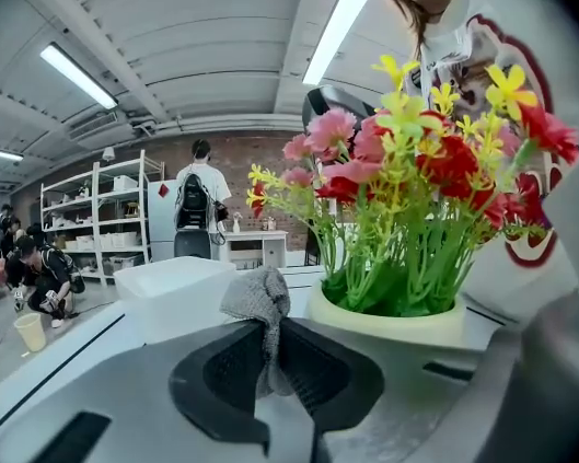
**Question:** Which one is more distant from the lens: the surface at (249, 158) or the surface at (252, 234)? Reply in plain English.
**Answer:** That's the surface at (249, 158).

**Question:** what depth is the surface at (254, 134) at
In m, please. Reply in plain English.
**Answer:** It's roughly 2.69 m from the lens.

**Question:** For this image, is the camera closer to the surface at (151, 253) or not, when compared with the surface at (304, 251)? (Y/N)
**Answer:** Y

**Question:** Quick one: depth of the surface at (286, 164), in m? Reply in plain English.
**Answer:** Maybe 2.87 m.

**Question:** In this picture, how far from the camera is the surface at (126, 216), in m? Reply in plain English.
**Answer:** Estimated at 1.78 m.

